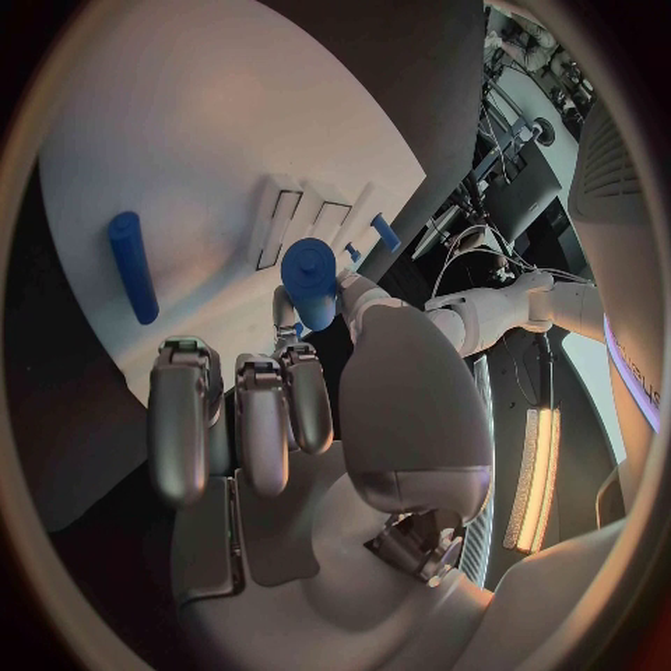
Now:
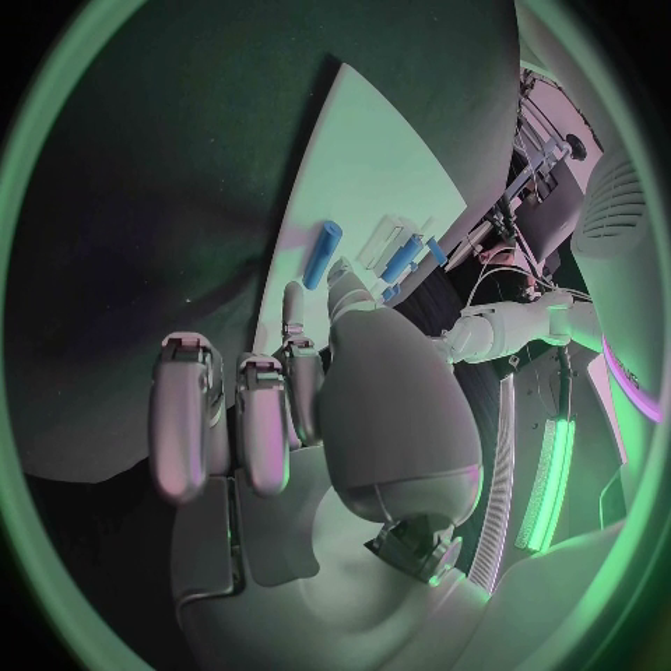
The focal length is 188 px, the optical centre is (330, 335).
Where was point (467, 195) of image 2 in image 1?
[427, 164]
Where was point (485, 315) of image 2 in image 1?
[454, 306]
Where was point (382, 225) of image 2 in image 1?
[266, 195]
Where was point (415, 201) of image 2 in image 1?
[328, 151]
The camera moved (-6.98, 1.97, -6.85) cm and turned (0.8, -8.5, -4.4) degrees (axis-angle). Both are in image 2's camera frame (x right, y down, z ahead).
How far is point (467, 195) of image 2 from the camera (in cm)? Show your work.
Same point in image 1: (427, 164)
Lens distortion: too large to triangulate
Depth by eye ≈ 25.6 cm
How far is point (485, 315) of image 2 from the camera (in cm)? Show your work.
Same point in image 1: (454, 306)
Lens distortion: too large to triangulate
Depth by eye ≈ 35.8 cm
